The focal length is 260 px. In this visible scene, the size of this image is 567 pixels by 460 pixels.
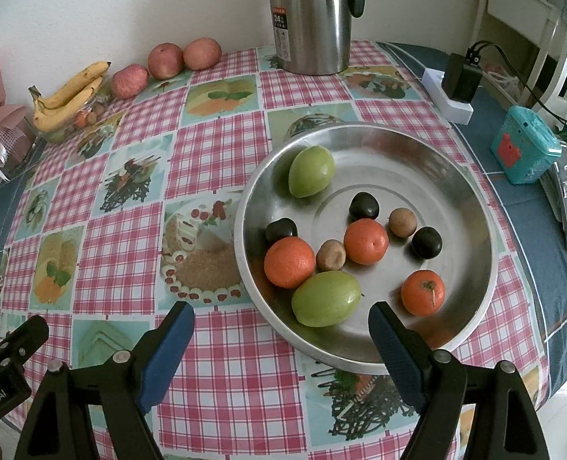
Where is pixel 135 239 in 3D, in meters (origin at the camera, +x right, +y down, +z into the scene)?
(-0.160, 0.010, 0.243)

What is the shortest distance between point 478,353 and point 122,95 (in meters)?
0.66

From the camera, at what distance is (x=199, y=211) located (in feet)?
0.82

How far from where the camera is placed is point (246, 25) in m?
0.39

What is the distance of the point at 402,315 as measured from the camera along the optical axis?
18.6 cm

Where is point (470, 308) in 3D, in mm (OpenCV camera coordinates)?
(151, 62, 158)

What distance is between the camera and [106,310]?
20.7cm

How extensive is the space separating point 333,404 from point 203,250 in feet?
0.58

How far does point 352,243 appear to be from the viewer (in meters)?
0.19

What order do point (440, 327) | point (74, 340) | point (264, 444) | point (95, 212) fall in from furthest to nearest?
point (95, 212)
point (74, 340)
point (440, 327)
point (264, 444)

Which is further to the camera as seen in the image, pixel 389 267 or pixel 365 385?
pixel 389 267

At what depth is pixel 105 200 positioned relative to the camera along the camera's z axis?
0.906ft

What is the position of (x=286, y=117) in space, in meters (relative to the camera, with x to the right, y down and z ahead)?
(0.005, -0.145, 0.306)

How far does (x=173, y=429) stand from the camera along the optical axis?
148 millimetres

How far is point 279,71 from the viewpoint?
374mm

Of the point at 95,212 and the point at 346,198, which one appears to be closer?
the point at 346,198

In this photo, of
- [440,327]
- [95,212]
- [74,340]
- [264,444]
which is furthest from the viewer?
[95,212]

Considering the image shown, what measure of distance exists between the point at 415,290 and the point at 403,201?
0.10 metres

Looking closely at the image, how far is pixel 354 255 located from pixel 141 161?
0.29 meters

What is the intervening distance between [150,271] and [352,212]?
20.1 cm

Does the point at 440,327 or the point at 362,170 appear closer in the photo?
the point at 440,327

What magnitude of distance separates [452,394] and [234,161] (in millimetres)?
280

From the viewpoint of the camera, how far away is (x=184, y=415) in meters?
0.16
